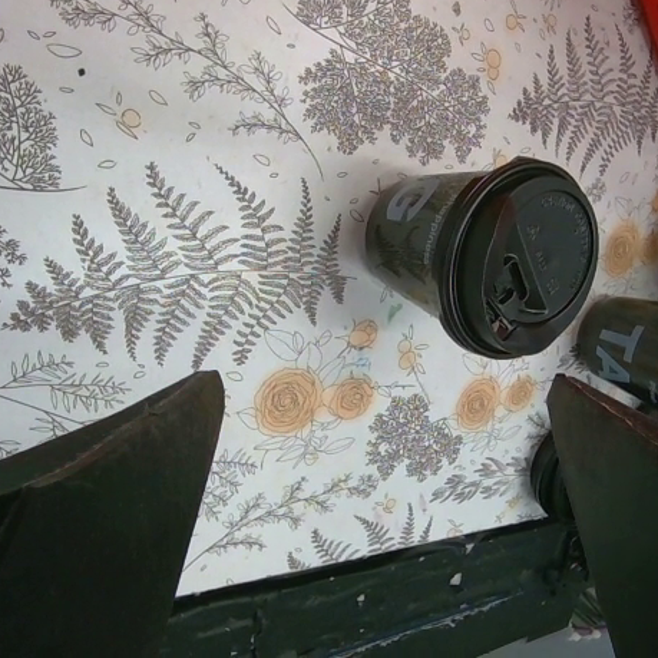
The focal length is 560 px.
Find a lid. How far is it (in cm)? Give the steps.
Location: (528, 248)
Opposite edges: (506, 356), (548, 163)
Size in the image = √((548 - 506)² + (356 - 163)²) = 198 px
True size ≈ 8.5 cm
Distance from the camera = focal length × true size / size in the image = 560 × 8.5 / 198 = 24.0 cm
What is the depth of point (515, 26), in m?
0.33
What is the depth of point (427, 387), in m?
0.37
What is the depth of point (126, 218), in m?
0.24
